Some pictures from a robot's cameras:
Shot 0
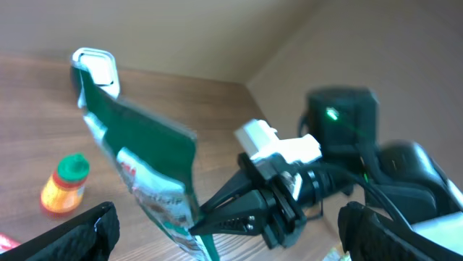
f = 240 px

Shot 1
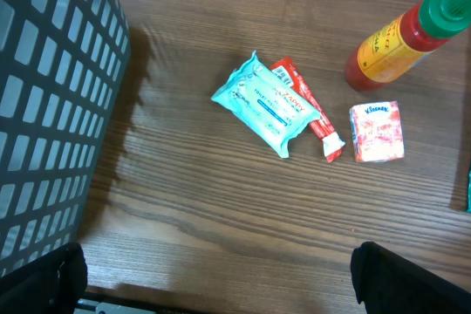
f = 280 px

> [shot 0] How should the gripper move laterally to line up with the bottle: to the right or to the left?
Left.
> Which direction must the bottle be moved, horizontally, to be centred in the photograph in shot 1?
Left.
